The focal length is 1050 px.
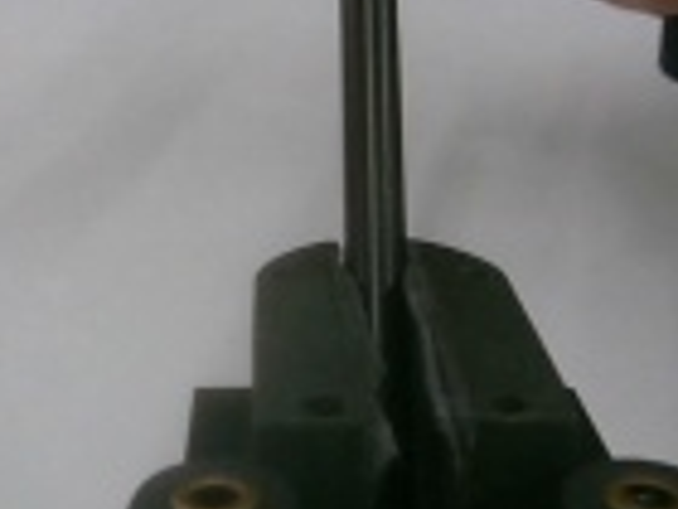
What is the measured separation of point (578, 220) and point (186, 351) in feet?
0.514

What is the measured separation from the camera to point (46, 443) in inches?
9.13

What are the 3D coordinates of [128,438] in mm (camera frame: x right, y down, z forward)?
(-49, 42, 239)

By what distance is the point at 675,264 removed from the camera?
13.83 inches

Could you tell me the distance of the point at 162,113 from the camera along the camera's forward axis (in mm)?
362

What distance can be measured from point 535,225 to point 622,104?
0.118 metres

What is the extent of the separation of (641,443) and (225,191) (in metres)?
0.144

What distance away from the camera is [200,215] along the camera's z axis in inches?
12.49

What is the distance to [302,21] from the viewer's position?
1.468 feet

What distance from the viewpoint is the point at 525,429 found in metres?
0.073

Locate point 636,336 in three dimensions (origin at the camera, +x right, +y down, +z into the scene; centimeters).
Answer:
(8.7, 2.4, 31.3)

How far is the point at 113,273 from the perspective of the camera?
28.5 cm

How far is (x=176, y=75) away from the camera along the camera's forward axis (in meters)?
0.386

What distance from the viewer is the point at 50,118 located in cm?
34.5

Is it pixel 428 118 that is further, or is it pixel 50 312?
pixel 428 118

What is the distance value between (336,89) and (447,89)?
0.048 m

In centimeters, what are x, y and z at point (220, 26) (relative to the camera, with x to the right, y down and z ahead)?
(-4.9, -9.3, 42.9)

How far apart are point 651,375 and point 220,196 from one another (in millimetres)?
138

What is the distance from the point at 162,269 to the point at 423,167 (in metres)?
0.114
